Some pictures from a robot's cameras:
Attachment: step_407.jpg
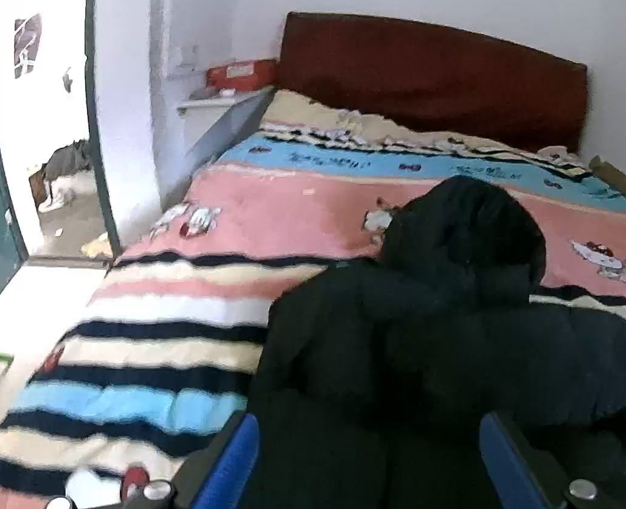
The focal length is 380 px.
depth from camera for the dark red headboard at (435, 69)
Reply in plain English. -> Relative to the camera, the dark red headboard at (435, 69) sits at a depth of 145.2 centimeters.
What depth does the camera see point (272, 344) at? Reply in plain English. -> The image puts point (272, 344) at a depth of 37.8 centimeters.
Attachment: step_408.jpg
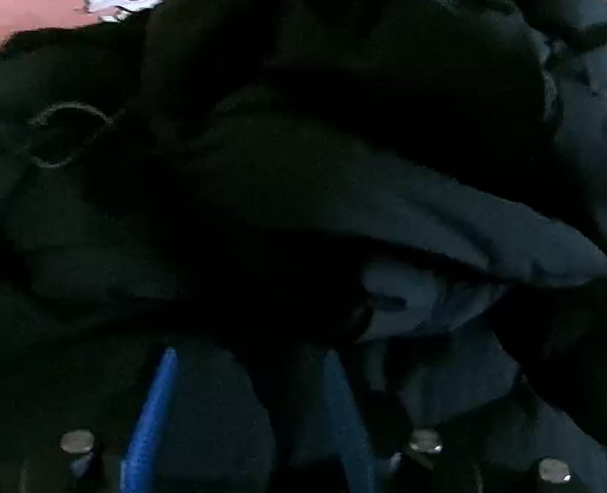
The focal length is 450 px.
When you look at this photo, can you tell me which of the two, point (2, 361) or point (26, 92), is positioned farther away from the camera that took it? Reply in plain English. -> Seen from the camera, of point (2, 361) and point (26, 92) the further one is point (26, 92).
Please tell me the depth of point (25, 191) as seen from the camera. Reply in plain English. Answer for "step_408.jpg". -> In camera coordinates, point (25, 191) has a depth of 16.7 centimeters.
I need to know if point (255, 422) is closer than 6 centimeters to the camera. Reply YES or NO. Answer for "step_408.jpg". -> NO
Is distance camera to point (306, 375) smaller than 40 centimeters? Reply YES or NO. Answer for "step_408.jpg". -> YES
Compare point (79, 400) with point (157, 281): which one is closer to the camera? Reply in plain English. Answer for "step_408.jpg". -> Between point (79, 400) and point (157, 281), the one more in the foreground is point (79, 400).
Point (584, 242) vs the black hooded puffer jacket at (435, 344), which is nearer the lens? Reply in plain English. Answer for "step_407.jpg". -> Of point (584, 242) and the black hooded puffer jacket at (435, 344), the camera is closer to the black hooded puffer jacket at (435, 344).
